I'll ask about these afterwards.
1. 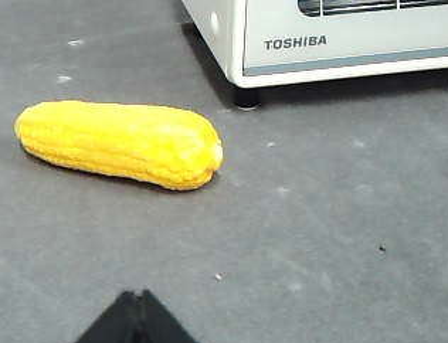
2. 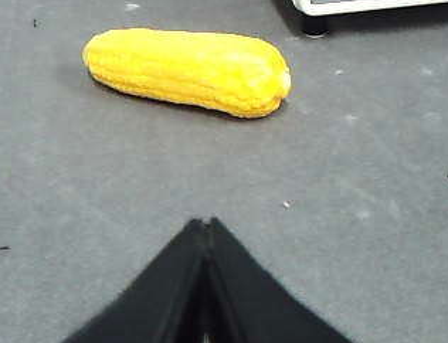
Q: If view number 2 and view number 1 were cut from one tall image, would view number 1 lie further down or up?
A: up
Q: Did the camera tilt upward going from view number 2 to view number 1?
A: yes
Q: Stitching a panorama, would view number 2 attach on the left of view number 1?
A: yes
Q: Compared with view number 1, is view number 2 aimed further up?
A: no
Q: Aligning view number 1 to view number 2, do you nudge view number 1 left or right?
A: right
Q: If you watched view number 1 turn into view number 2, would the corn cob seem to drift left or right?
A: right
